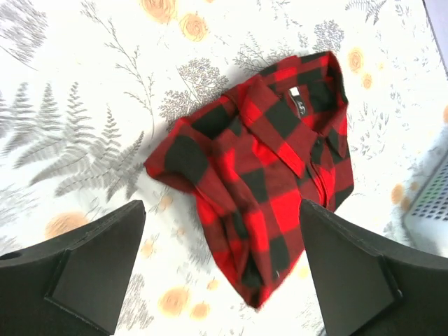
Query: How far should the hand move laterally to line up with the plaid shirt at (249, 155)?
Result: Right: 1.0 in
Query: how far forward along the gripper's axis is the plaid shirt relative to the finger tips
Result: About 4.0 in
